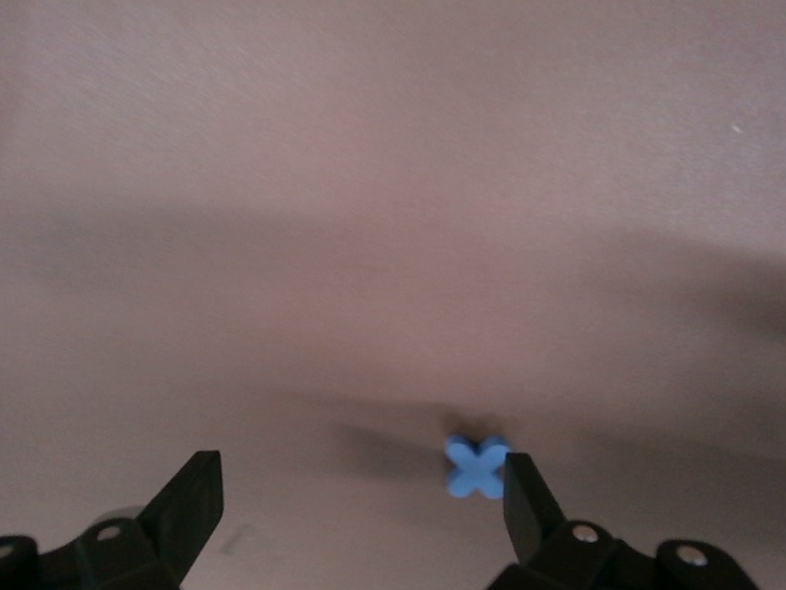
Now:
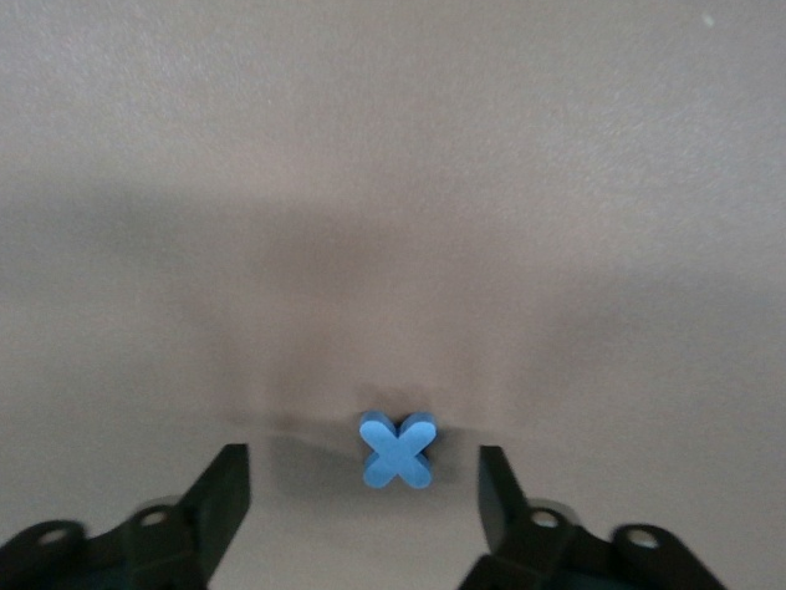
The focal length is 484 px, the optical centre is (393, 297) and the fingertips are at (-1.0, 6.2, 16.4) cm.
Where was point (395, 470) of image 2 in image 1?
[474, 483]
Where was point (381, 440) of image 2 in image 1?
[463, 458]
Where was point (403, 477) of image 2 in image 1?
[481, 489]
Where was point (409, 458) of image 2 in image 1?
[486, 474]
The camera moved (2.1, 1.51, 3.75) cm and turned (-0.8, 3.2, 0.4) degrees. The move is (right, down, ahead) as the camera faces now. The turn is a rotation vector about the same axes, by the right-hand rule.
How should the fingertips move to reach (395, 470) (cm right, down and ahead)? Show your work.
Match in image 1: (474, 483)
Lens distortion: small
Corrected for the turn = (474, 483) rotated by (0.8, -3.2, -0.4) degrees = (447, 473)
Disparity in x = 447 − 395 = 52 px
Pixels from centre = 447 − 393 = 54 px
Depth = (focal length × move right − pixels from centre × move ahead) ÷ disparity = (484 × 2.1 − 54 × 3.75) ÷ 52 = (1016.4 − 202.5) ÷ 52 = 813.9 ÷ 52 = 15.7 cm
Right of the camera = (x − centre x) × depth ÷ focal length = (395 − 393) × 15.7 ÷ 484 = 0.1 cm
Down from the camera = (y − centre y) × depth ÷ focal length = (470 − 297) × 15.7 ÷ 484 = 5.6 cm
Offset = (right, down, depth) − fingertips = (0.1, 5.6, 15.7) − (-1.0, 6.2, 16.4) = (1.1, -0.6, -0.7) cm
Between the fingers? yes
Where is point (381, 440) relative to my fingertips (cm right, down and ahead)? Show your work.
Match in image 1: (463, 458)
Lens distortion: small
Corrected for the turn = (463, 458) rotated by (0.8, -3.2, -0.4) degrees = (436, 449)
Disparity in x = 436 − 381 = 55 px
Pixels from centre = 436 − 393 = 43 px
Depth = (focal length × move right − pixels from centre × move ahead) ÷ disparity = (484 × 2.1 − 43 × 3.75) ÷ 55 = (1016.4 − 161.25) ÷ 55 = 855.15 ÷ 55 = 15.5 cm
Right of the camera = (x − centre x) × depth ÷ focal length = (381 − 393) × 15.5 ÷ 484 = -0.4 cm
Down from the camera = (y − centre y) × depth ÷ focal length = (440 − 297) × 15.5 ÷ 484 = 4.6 cm
Offset = (right, down, depth) − fingertips = (-0.4, 4.6, 15.5) − (-1.0, 6.2, 16.4) = (0.6, -1.6, -0.9) cm
Between the fingers? maybe
